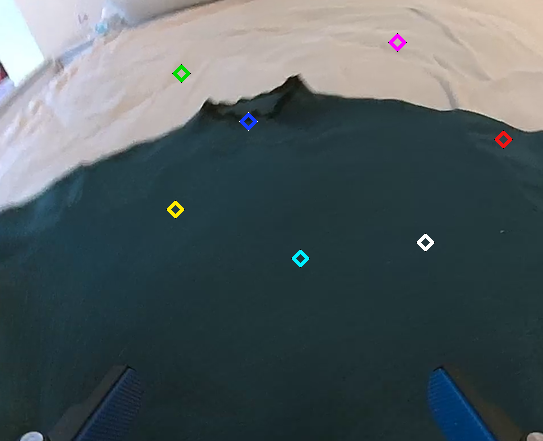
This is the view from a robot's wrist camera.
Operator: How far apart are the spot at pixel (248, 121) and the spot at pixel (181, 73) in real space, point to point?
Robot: 10.5in
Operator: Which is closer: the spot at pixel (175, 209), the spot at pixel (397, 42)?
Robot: the spot at pixel (175, 209)
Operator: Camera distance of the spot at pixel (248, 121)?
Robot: 13.2in
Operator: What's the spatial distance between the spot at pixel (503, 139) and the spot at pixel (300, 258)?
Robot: 8.3in
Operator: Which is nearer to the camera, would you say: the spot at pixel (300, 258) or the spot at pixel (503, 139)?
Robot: the spot at pixel (300, 258)
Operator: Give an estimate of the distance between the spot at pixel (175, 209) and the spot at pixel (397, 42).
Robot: 16.3in
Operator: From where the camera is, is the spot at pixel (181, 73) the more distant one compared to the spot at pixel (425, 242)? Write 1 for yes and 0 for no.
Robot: 1
